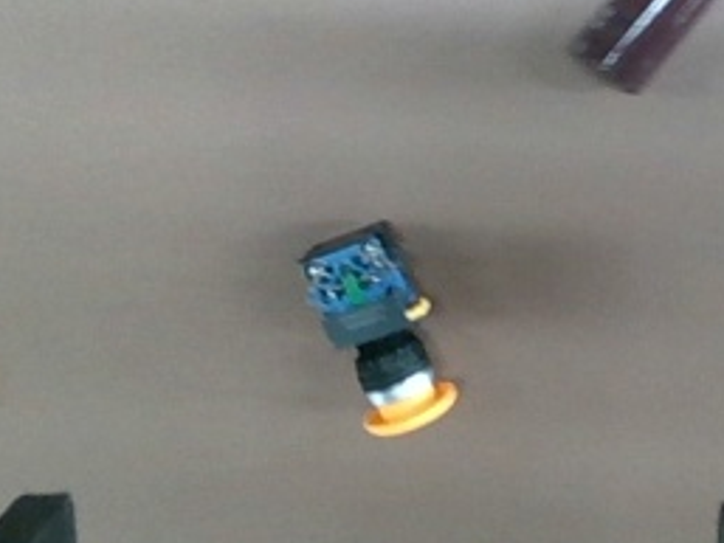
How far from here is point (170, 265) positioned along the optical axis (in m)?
0.469

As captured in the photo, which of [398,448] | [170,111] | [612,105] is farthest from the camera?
[398,448]

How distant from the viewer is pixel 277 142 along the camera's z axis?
0.446m

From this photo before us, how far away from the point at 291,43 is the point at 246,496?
0.652 feet

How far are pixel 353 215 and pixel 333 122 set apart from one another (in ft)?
0.129

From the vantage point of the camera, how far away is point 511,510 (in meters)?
0.480

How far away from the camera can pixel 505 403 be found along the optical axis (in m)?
0.465

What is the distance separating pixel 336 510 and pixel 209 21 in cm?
21.6

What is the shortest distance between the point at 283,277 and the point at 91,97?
4.22 inches

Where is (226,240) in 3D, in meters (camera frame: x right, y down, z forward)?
(-0.055, -0.014, 0.462)

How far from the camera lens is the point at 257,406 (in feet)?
1.583

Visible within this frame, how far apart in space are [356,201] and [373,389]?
7.6cm

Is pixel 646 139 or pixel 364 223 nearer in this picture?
pixel 646 139

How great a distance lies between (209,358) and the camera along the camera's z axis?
479 mm

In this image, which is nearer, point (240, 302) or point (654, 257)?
point (654, 257)

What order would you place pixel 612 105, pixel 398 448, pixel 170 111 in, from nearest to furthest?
pixel 612 105 → pixel 170 111 → pixel 398 448

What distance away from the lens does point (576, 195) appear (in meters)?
0.433

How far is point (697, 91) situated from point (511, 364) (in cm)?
13.6

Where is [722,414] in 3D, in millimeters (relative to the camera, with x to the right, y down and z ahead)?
(150, 60, 452)

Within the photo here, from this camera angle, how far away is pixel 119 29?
441 millimetres

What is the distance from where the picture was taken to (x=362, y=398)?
0.474 m

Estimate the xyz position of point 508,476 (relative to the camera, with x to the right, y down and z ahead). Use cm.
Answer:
(6.3, 8.7, 47.5)
